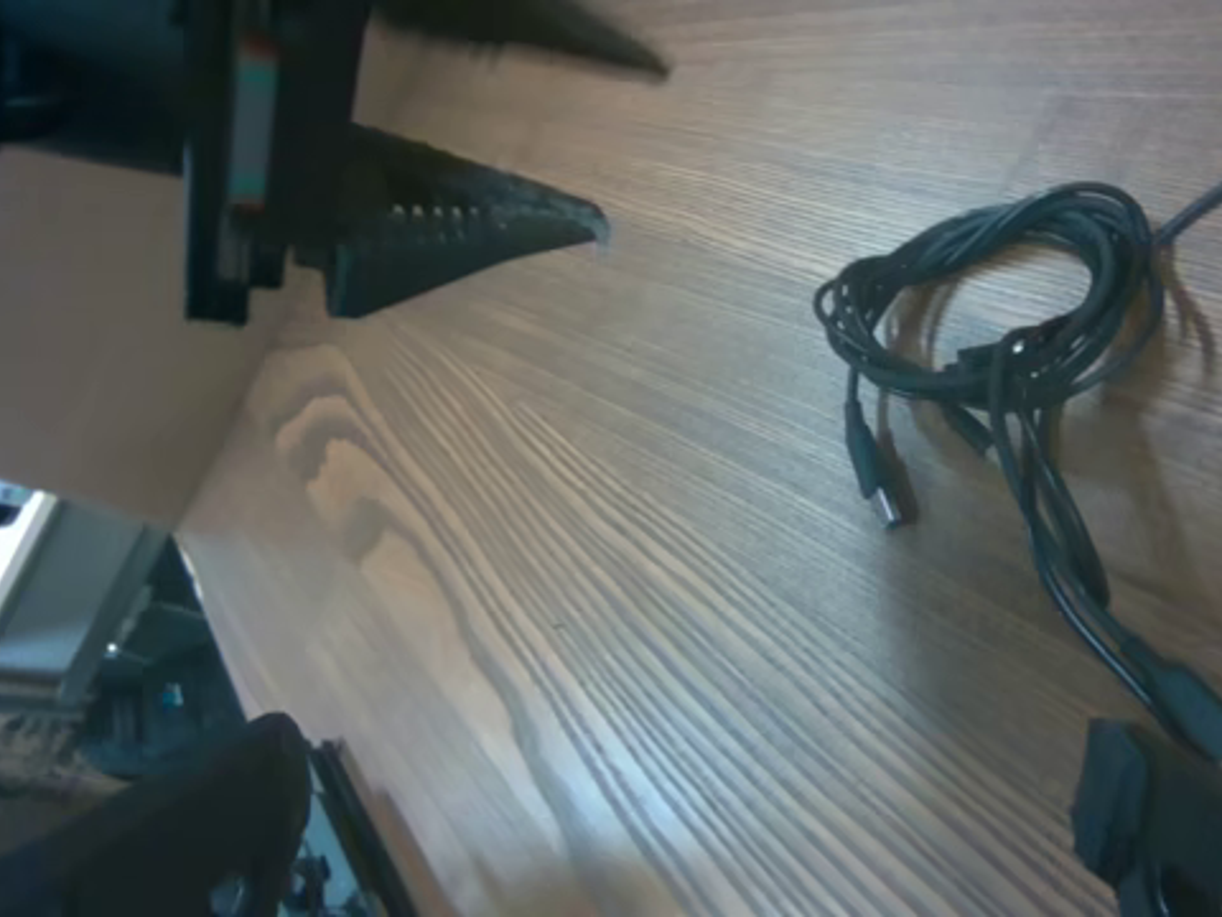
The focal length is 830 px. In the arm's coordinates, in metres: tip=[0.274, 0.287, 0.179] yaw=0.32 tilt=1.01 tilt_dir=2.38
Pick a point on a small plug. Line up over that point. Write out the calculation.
Small plug: pixel (874, 475)
Where the gripper would land: (1105, 797)
Gap right in the image ≈ -0.061 m
Gap up in the image ≈ 0.113 m
Image right, in the arm's axes = (cos(yaw), sin(yaw)) = (cos(0.32), sin(0.32)) = (0.949, 0.315)
Image up, in the arm's axes = (-sin(yaw), cos(yaw)) = (-0.315, 0.949)
Move = gap right × image right + gap up × image up = -0.061 × (0.949, 0.315) + 0.113 × (-0.315, 0.949) = (-0.093, 0.088) m
New position = tip + move = (0.274, 0.287) + (-0.093, 0.088) = (0.181, 0.375) m
Length of the move = √((-0.093)² + 0.088²) = 0.128 m
Lined up already (within 0.02 m)? 0.128 ≥ 0.02, so no
